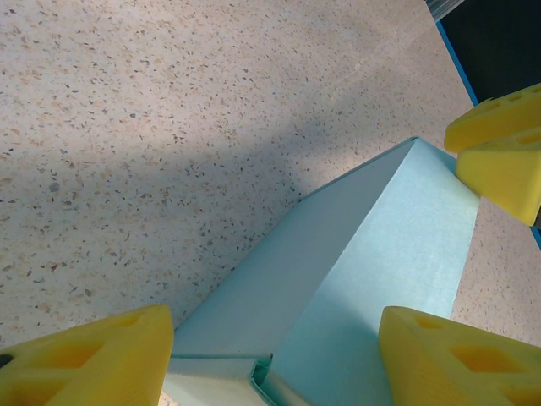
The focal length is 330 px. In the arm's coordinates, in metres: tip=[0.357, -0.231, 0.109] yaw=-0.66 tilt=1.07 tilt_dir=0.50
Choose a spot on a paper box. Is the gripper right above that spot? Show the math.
Paper box: at (372, 279)
Where the gripper would land: (274, 323)
Error right in the picture ≈ 0.031 m
Error up in the picture ≈ 0.015 m
Picture right, in the arm's axes = (cos(yaw), sin(yaw)) = (cos(-0.66), sin(-0.66)) = (0.790, -0.613)
Picture up, in the arm's axes = (-sin(yaw), cos(yaw)) = (0.613, 0.790)
Move = error right * picture right + error up * picture up = 0.031 * (0.790, -0.613) + 0.015 * (0.613, 0.790) = (0.034, -0.007) m
Target = tip + move = (0.357, -0.231) + (0.034, -0.007) = (0.391, -0.238) m
Distance to move = sqrt(0.034^2 + (-0.007)^2) = 0.035 m
Lined up (within 0.02 m)? 0.035 >= 0.02, so no
